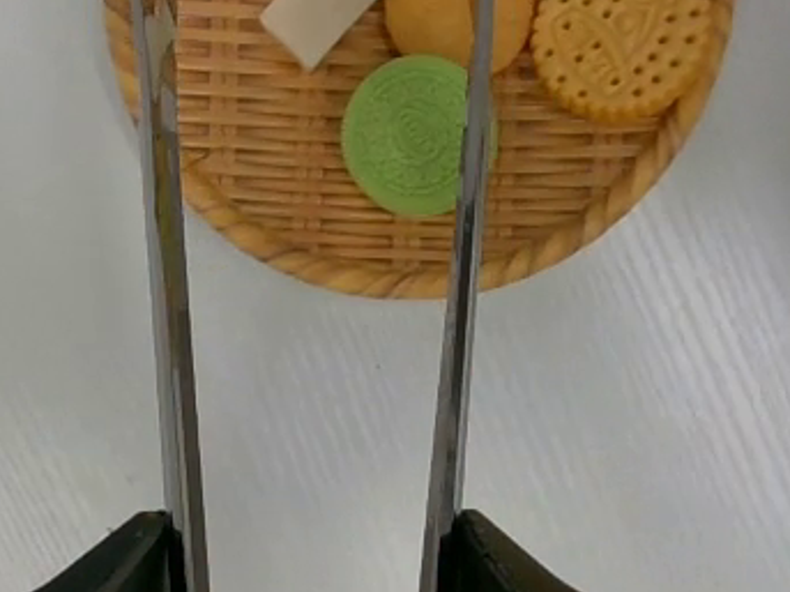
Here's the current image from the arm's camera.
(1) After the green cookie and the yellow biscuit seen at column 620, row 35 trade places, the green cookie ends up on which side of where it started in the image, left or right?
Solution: Right
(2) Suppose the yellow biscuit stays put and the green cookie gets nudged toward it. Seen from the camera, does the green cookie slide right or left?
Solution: Right
